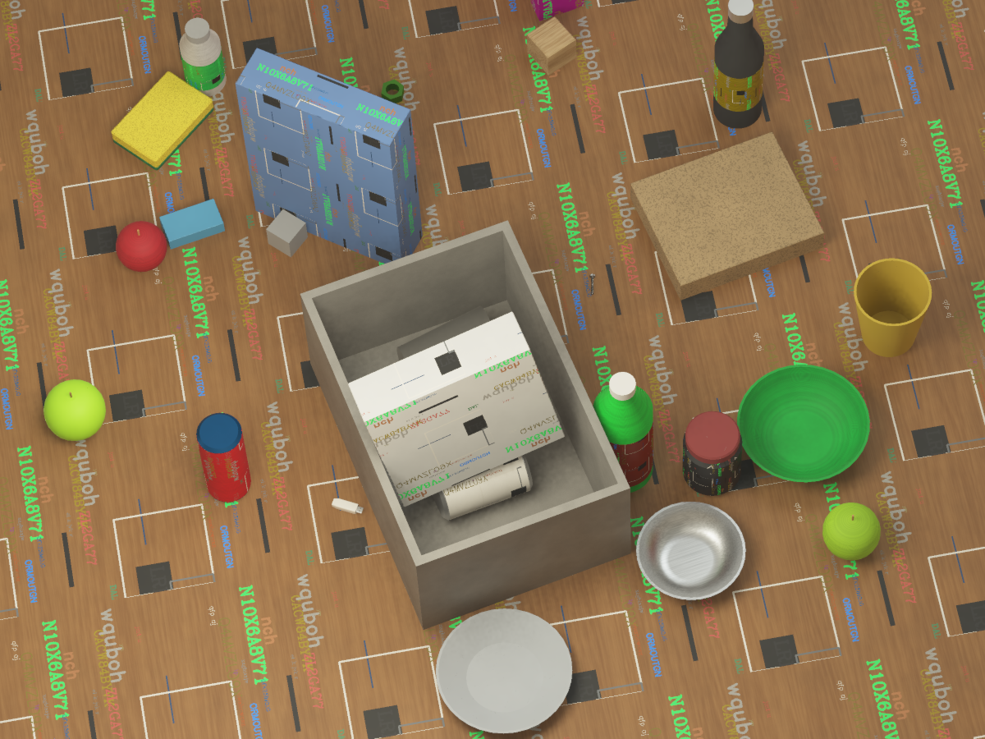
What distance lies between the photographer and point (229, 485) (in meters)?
4.986

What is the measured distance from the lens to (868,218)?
5182 mm

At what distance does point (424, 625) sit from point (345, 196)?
53.0 centimetres

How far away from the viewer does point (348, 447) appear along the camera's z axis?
5.034 m

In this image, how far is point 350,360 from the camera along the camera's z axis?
510.9 cm

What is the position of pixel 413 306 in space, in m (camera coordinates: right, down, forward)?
(-0.094, -0.075, 5.068)

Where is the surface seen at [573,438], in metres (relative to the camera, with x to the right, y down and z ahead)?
(0.095, 0.081, 5.022)

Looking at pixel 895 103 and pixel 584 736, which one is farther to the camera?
pixel 895 103

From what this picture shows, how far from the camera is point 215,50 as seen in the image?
17.148 feet

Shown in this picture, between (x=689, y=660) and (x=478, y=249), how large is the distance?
21.44 inches

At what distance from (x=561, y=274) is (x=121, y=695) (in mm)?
750

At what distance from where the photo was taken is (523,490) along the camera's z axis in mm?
4980

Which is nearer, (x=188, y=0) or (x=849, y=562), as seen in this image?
(x=849, y=562)

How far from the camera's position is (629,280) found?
16.903 ft

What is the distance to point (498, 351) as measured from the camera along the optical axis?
188.97 inches

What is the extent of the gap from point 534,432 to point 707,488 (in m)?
0.227

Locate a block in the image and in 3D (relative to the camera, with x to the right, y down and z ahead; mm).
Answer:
(286, 233), at (-249, -164, 5159)

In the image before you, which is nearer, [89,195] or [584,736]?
[584,736]
